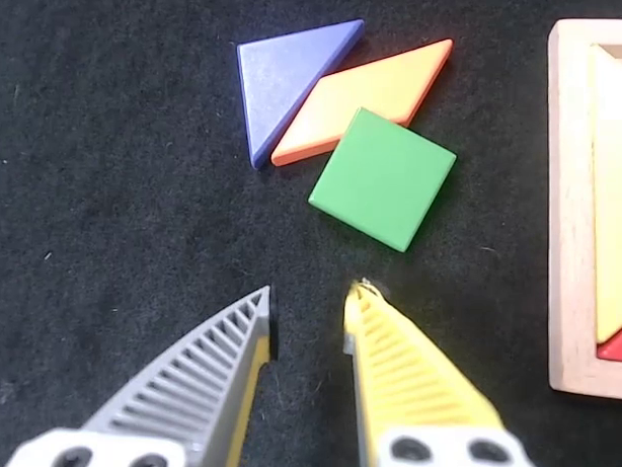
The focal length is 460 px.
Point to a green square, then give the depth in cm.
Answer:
[382, 177], 14.5 cm

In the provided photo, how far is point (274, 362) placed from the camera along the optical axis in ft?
0.489

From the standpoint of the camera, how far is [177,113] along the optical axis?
0.171 meters

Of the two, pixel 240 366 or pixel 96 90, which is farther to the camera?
pixel 96 90

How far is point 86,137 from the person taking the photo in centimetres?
17.3

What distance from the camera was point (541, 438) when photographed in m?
0.139

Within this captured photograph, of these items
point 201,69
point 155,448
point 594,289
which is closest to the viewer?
point 155,448

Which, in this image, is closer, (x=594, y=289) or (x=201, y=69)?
(x=594, y=289)

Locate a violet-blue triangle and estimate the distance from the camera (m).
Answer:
(282, 77), 0.160 m

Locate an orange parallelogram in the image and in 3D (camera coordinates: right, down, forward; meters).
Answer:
[364,97], at (0.018, -0.046, 0.156)

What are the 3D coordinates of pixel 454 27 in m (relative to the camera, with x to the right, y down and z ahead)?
(0.051, -0.074, 0.167)

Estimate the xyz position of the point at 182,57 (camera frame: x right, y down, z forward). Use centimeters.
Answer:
(-4.9, -6.8, 17.6)

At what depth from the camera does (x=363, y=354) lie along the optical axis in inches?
4.23

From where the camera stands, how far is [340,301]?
15.2 centimetres

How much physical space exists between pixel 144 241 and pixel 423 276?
9.7cm

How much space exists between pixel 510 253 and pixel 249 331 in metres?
0.089

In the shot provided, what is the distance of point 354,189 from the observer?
0.146m

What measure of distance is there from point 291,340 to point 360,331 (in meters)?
0.041

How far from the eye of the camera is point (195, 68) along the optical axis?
0.571ft

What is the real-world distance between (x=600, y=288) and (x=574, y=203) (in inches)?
1.06
